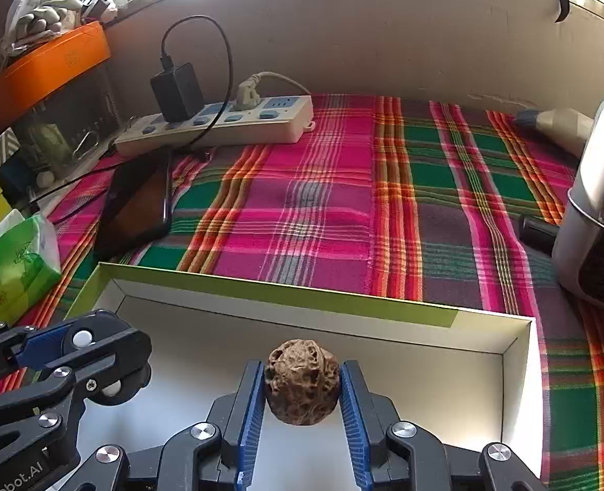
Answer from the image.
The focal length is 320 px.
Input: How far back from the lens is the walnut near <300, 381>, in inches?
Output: approximately 3.9 inches
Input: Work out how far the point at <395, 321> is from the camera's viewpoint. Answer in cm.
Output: approximately 13.5 centimetres
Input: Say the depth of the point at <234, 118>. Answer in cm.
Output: approximately 31.4 centimetres
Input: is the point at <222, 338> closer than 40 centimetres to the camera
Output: yep
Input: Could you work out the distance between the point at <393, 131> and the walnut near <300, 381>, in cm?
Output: approximately 28.1 centimetres
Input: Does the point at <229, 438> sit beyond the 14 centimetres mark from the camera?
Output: nope
